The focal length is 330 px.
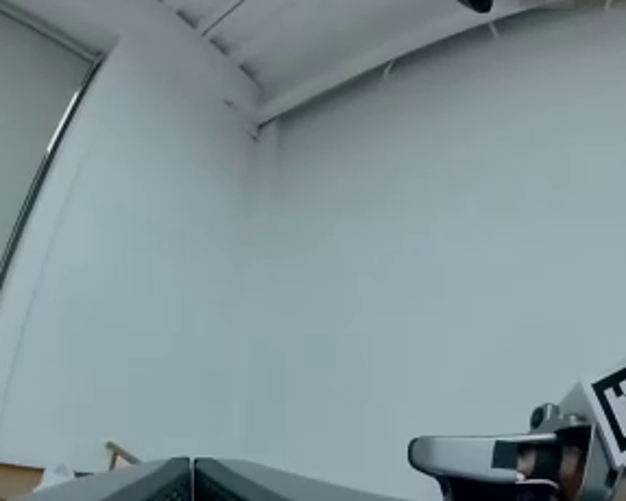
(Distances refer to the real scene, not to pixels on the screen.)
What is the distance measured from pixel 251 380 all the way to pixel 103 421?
670mm

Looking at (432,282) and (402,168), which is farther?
(402,168)

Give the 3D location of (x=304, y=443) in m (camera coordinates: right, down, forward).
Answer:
(0.005, 0.726, 1.152)

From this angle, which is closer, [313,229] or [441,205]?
[441,205]

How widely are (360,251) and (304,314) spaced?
35.2 centimetres

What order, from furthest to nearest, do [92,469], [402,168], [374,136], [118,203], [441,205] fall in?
[374,136]
[402,168]
[441,205]
[118,203]
[92,469]

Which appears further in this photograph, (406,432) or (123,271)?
(123,271)

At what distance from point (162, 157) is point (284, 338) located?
1.004m

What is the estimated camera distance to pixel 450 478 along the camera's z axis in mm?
227

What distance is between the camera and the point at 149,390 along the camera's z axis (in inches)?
44.14

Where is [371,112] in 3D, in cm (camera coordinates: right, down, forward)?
(31.8, -69.5, 171.8)

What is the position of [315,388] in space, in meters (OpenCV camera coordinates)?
(0.029, 0.533, 1.244)

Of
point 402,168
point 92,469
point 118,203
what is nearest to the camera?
point 92,469

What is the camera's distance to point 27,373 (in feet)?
2.437

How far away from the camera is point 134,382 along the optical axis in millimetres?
1075

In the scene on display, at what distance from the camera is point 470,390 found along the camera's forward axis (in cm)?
100.0

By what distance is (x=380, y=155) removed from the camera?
1.575 metres

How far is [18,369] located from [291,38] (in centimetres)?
206.2

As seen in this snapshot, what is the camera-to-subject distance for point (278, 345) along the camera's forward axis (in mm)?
1409

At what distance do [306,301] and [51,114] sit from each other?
1425 mm

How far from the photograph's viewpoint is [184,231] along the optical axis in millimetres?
1432

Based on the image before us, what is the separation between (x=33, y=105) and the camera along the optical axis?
3.458 feet

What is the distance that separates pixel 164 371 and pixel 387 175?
1.277 meters
